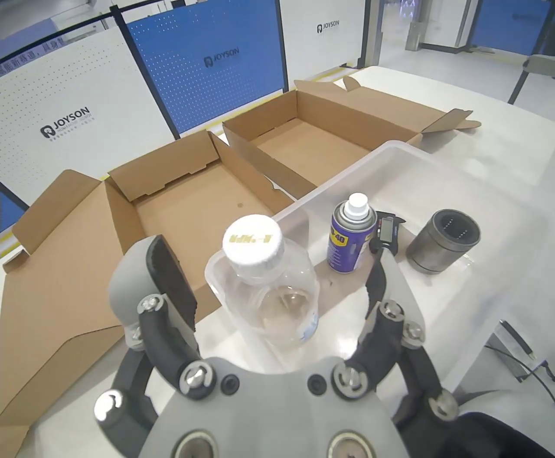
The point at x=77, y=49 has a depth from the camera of 1.343 meters.
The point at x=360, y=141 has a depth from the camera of 0.427 meters.
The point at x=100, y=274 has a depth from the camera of 0.253 meters.
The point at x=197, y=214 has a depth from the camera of 0.374 meters.
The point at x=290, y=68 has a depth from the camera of 2.399 meters.
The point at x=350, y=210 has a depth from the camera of 0.199 meters.
